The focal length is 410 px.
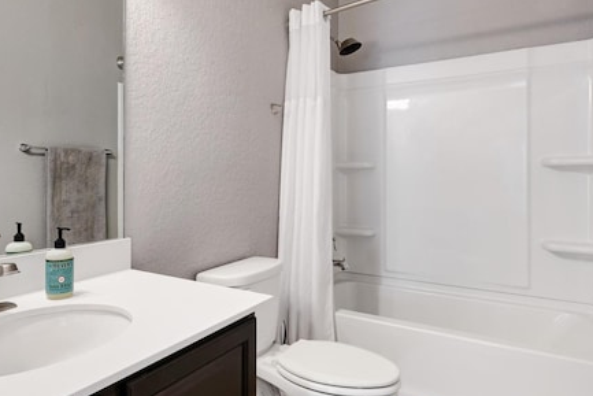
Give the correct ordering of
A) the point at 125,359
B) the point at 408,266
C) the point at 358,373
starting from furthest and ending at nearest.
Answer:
the point at 408,266, the point at 358,373, the point at 125,359

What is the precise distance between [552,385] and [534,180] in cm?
110

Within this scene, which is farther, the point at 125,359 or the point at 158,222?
the point at 158,222

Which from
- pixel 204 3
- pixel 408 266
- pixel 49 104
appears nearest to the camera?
pixel 49 104

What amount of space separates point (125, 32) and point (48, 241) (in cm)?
74

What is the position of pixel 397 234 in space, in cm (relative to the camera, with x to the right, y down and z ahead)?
(64, 24, 279)

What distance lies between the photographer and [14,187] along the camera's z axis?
1.04m

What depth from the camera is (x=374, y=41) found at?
9.65 ft

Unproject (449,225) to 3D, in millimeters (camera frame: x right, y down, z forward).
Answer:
(921, 162, 2657)

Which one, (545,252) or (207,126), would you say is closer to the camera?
(207,126)

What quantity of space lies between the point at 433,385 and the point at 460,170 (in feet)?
4.06

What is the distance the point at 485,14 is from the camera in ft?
8.66

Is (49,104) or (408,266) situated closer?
(49,104)

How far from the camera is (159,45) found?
1.46m

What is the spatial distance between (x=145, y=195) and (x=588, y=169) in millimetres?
2255

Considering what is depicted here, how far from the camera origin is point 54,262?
997 millimetres

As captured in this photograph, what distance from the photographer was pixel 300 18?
218 cm

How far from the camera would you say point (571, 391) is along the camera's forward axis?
1.82m

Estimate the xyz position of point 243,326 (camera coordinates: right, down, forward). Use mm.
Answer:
(-135, 313, 1004)

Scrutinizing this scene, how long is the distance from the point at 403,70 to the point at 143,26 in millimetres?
1829

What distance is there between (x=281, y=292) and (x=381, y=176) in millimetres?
1147

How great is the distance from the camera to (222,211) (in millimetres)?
1827

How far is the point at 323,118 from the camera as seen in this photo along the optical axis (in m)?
2.10
